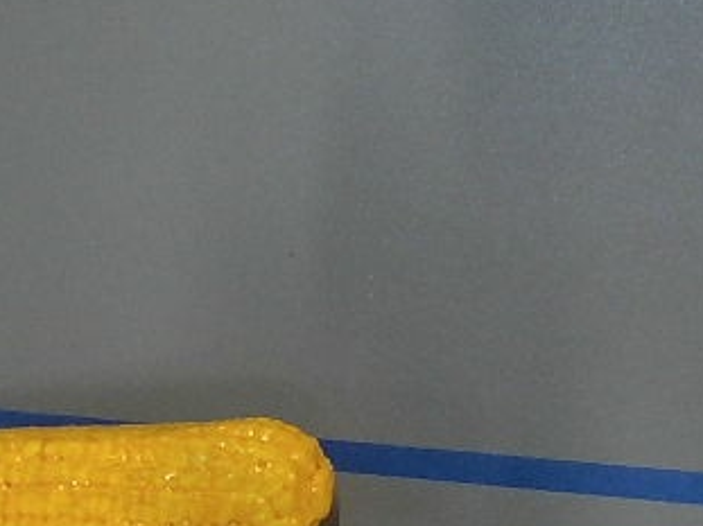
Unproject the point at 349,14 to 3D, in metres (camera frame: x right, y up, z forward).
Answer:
(0.000, 0.080, 0.348)

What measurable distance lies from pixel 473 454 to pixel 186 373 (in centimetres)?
9.7

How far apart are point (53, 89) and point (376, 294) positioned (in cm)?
12.9

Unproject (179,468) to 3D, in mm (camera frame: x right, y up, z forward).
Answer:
(-49, -59, 306)

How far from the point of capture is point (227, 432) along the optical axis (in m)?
0.31

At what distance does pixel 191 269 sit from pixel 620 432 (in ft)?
0.48

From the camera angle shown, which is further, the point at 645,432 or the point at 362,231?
the point at 362,231

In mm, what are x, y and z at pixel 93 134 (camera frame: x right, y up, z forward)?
(-83, 42, 362)

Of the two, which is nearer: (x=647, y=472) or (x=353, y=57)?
(x=647, y=472)

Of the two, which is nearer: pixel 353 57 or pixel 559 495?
pixel 559 495

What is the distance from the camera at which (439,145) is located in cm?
33.6

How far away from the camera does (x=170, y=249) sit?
35.2 centimetres

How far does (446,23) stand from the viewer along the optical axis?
34.1cm

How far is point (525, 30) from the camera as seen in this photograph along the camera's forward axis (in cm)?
33.5

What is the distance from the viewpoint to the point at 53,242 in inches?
14.21

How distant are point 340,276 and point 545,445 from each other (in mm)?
85

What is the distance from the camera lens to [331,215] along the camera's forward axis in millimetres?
342

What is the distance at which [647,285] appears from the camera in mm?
317

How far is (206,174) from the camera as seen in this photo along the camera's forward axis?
0.35 m

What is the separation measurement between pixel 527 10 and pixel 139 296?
0.512 ft

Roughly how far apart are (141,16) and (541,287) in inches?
6.29
